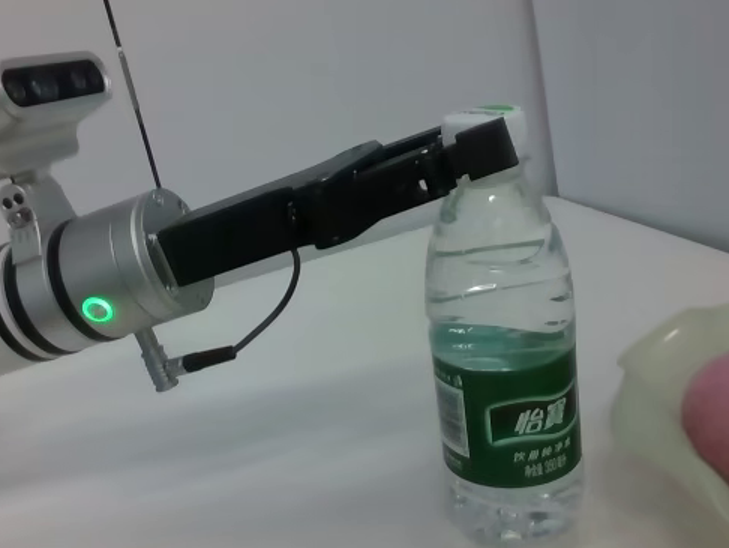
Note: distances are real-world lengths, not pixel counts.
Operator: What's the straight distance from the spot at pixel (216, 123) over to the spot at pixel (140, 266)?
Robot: around 42.1 cm
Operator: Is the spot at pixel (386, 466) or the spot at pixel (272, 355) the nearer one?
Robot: the spot at pixel (386, 466)
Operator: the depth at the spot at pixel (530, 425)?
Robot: around 36.8 cm
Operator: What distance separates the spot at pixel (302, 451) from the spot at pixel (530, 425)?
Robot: around 16.3 cm
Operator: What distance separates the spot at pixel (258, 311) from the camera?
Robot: around 70.2 cm
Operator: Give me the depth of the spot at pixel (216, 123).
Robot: around 76.7 cm
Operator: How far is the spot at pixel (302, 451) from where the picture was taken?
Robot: around 49.2 cm
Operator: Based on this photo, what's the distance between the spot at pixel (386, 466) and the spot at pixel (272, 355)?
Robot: around 17.9 cm
